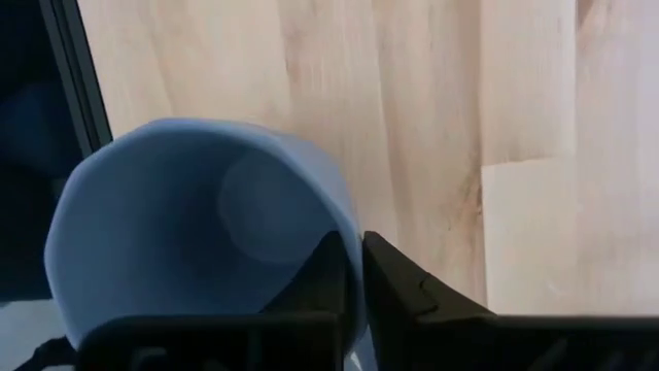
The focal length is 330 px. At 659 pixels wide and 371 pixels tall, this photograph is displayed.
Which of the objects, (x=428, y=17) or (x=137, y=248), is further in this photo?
(x=428, y=17)

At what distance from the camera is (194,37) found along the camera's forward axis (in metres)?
0.17

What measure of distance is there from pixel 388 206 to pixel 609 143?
115 millimetres

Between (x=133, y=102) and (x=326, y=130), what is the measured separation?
0.346 feet

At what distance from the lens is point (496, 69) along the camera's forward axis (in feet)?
0.54

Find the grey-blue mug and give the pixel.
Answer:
(196, 223)

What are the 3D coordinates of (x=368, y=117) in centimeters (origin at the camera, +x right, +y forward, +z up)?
(2.1, 17.2, 3.6)

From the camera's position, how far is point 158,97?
0.581 feet

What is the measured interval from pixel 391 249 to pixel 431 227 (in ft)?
0.33

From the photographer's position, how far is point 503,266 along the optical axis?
0.603 ft

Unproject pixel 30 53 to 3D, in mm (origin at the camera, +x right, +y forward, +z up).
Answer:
(-157, 176, 71)

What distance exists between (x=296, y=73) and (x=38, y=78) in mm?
140

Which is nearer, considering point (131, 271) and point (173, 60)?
point (131, 271)

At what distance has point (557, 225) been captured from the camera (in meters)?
0.18

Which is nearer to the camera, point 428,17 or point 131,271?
point 131,271

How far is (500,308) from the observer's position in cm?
18.9

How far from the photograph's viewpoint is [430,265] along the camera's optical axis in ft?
0.61

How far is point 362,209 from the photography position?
182mm
